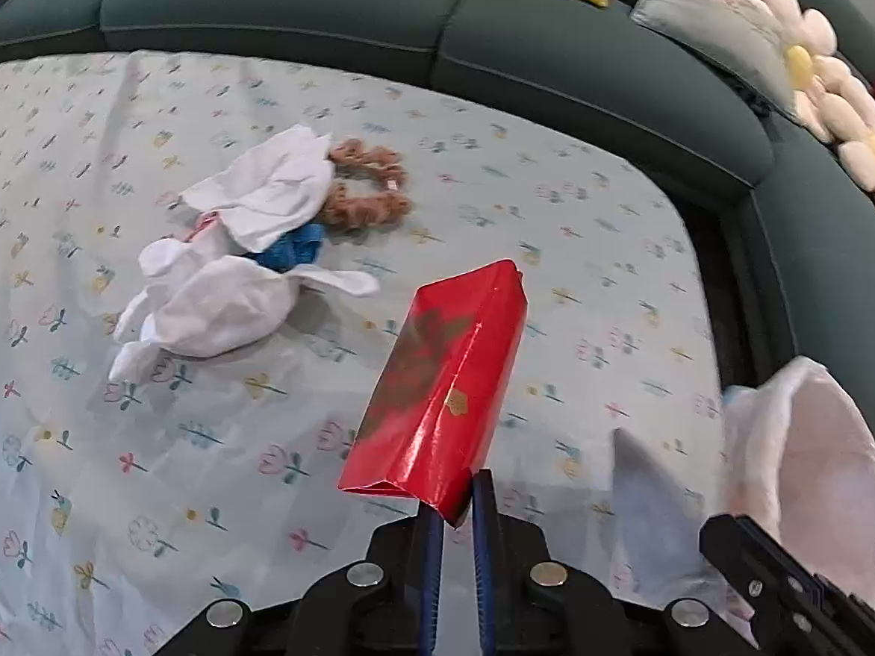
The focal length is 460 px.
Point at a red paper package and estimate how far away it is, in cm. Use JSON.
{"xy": [424, 435], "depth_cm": 11.4}
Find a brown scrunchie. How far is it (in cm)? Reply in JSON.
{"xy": [378, 162], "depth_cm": 29.0}
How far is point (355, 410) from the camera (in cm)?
22.7
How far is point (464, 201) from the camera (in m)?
0.309
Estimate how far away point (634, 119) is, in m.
0.701
